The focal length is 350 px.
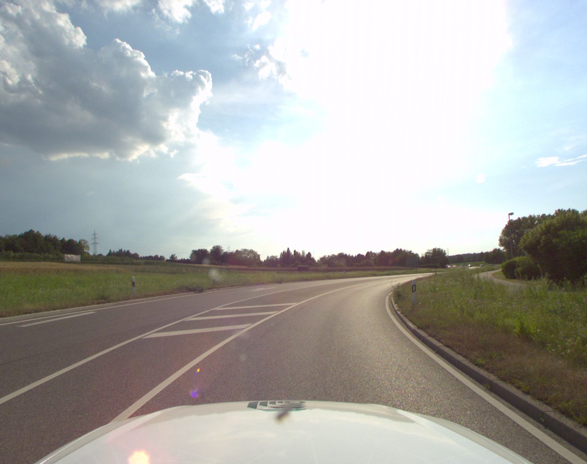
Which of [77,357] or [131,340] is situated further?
[131,340]

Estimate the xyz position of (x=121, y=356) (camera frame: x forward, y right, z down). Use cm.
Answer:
(566, -294, 210)

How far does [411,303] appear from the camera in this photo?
39.8 ft

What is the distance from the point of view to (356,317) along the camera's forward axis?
11.0 m

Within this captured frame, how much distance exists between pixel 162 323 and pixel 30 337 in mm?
3097

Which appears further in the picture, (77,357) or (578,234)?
(578,234)

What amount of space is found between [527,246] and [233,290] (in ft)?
62.0

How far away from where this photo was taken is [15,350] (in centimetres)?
597

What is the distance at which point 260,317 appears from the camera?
10.8m

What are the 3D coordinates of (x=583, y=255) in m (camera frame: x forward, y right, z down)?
(18.45, 14.23, 1.22)

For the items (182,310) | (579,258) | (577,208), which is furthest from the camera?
(577,208)

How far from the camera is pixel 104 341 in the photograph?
6.90m

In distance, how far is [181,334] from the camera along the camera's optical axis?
307 inches

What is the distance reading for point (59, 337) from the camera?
721 centimetres

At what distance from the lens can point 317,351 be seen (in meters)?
6.40

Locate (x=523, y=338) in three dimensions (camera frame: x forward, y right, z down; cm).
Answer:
(640, 404, 189)

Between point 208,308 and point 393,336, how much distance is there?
773cm

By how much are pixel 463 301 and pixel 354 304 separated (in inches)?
217

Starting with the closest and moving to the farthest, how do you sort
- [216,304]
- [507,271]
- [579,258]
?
[216,304], [579,258], [507,271]

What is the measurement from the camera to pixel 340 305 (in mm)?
14691

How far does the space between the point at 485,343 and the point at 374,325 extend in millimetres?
3737

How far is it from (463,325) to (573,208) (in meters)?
19.0

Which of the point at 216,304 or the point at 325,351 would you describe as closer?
the point at 325,351
